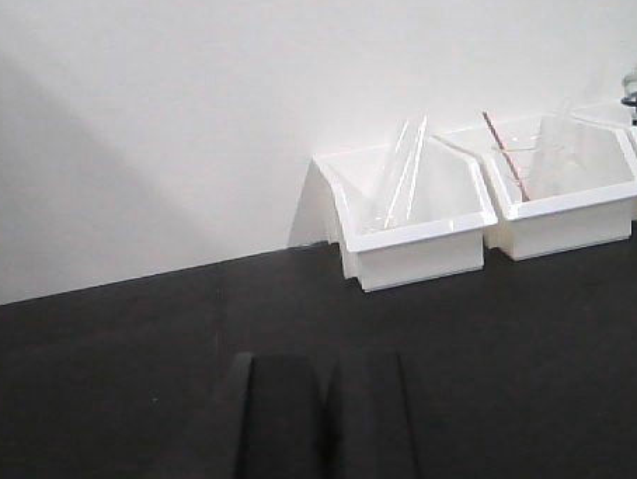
Input: Point <59, 122> is how far from the camera?
Output: 833 mm.
Input: Which is the more distant of point <177, 370> and point <528, 198>?
Output: Point <528, 198>.
Input: Say how far point <452, 252> is from point <177, 370>.
Output: 296 mm.
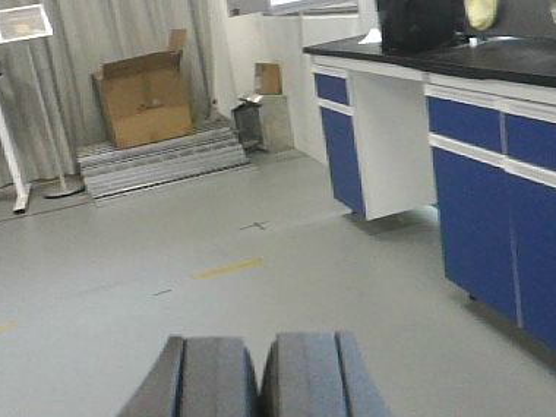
Input: Point <179, 220> is how far from the camera?
Output: 3568 mm.
Input: Which is the more distant of point <520, 111> and point <328, 230>?
Output: Point <328, 230>.
Input: Say how far point <179, 220> is from point <5, 272>.
Output: 842 mm.
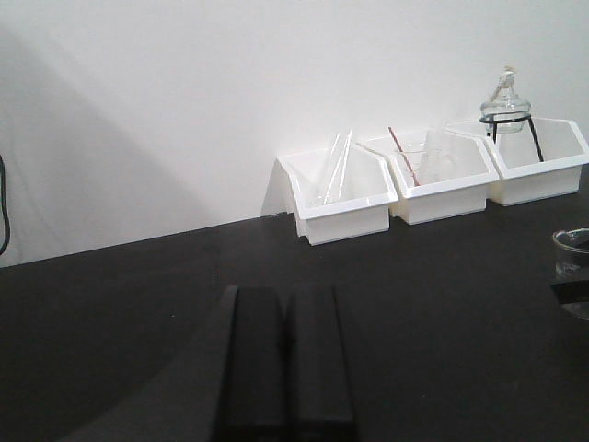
Input: Point <488, 319> is how far from the camera?
Output: 454 mm.
Input: Which is the more distant of point <380, 381> and point <466, 149>?
Output: Point <466, 149>.
Input: Say how far point <152, 201> is from point <488, 319>.
Output: 629 mm.
